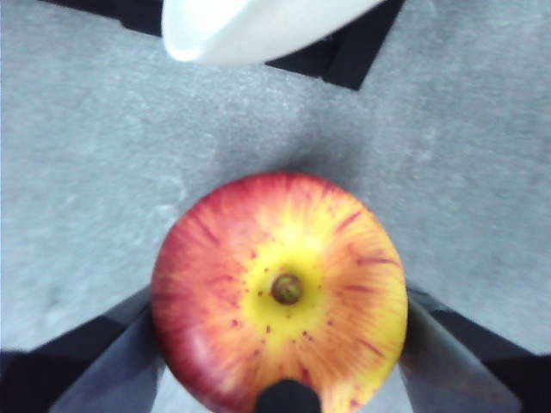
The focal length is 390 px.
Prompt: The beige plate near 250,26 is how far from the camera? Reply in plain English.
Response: The camera's distance to the beige plate near 250,26 comes out to 0.068 m.

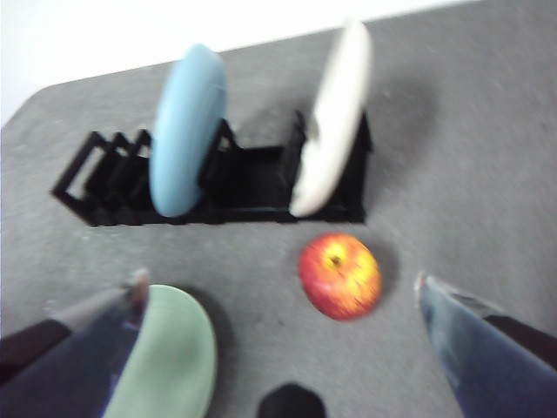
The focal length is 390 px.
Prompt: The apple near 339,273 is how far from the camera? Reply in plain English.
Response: The camera's distance to the apple near 339,273 comes out to 0.325 m.

